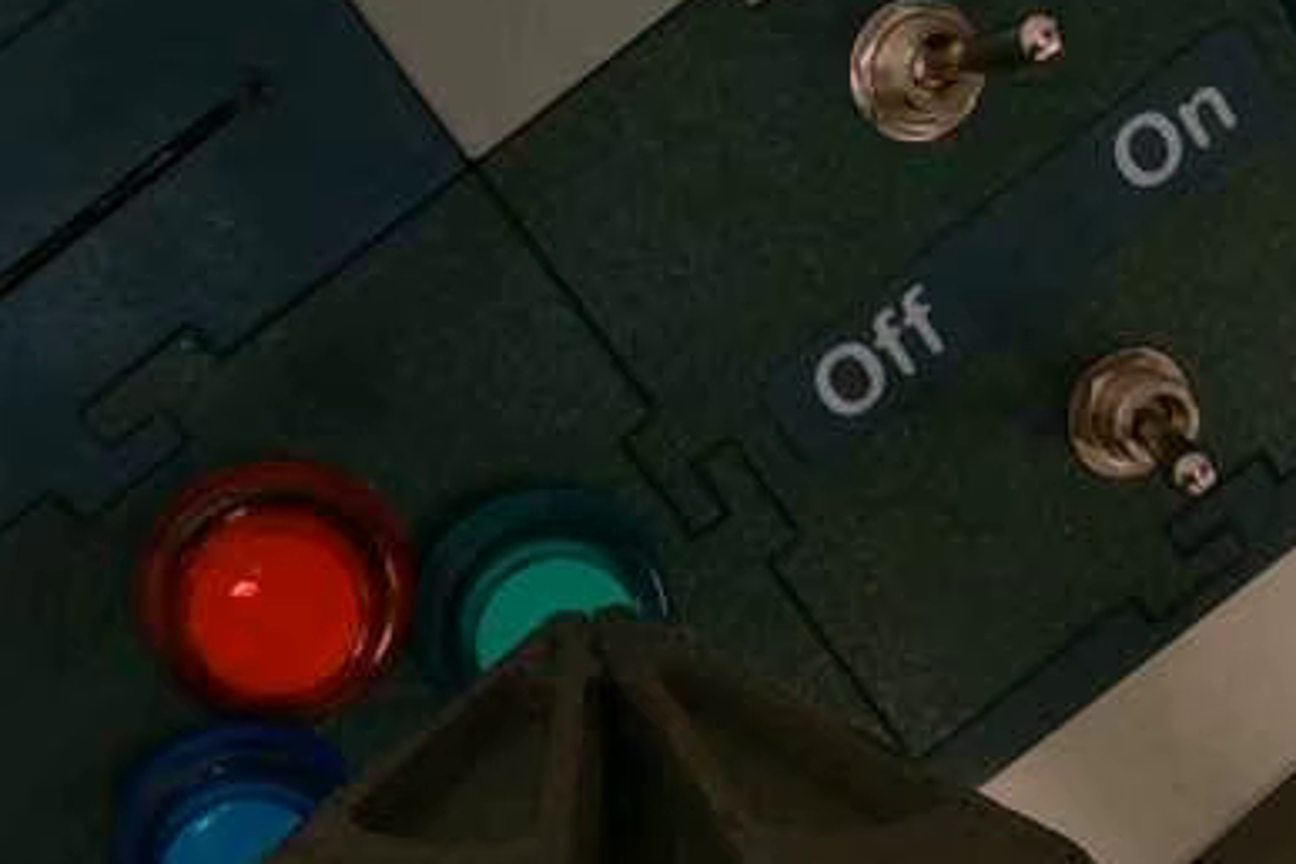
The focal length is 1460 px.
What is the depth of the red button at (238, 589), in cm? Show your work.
True size ~ 3.1 cm
Endpoints: (142, 589), (406, 589)
Size in pixels = 406 - 142 = 264 px
Distance = focal length * true size / size in pixels = 1460 * 3.1 / 264 = 17.1 cm
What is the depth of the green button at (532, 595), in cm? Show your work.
True size ~ 1.9 cm
Endpoints: (466, 622), (616, 562)
Size in pixels = sqrt((616 - 466)**2 + (622 - 562)**2) = 162 px
Distance = focal length * true size / size in pixels = 1460 * 1.9 / 162 = 17.1 cm
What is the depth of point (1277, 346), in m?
0.188
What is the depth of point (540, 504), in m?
0.175
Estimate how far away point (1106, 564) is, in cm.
19.1
